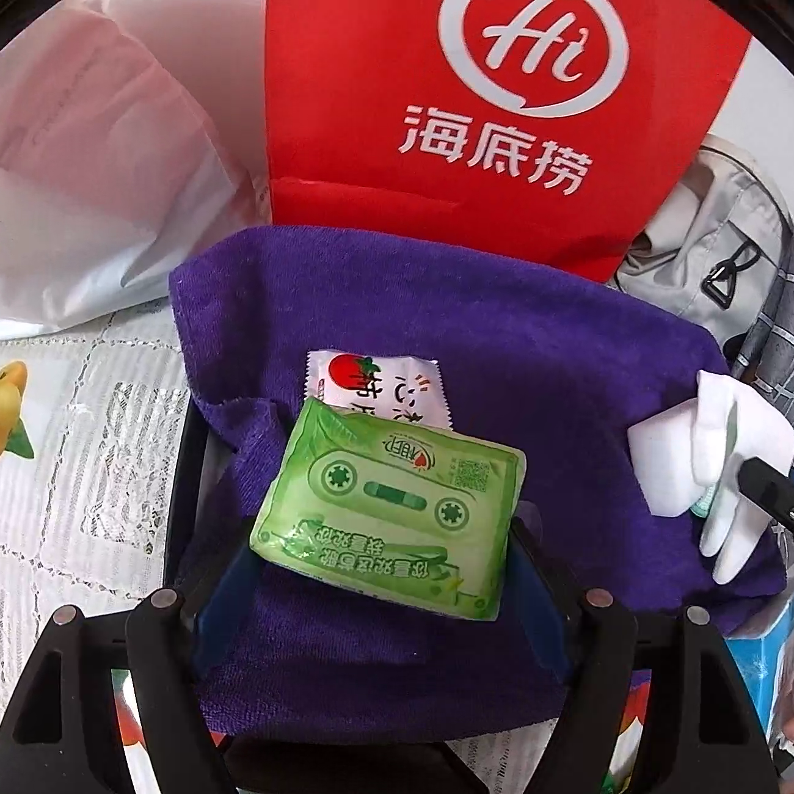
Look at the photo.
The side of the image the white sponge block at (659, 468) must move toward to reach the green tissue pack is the left.
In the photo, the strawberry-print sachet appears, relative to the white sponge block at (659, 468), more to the left.
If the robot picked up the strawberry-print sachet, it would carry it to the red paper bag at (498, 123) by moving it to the right in the frame.
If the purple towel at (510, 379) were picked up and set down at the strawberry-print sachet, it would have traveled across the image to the left.
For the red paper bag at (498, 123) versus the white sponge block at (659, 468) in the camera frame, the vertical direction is up.
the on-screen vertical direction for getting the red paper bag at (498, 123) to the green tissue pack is down
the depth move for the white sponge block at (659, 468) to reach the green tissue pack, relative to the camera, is closer
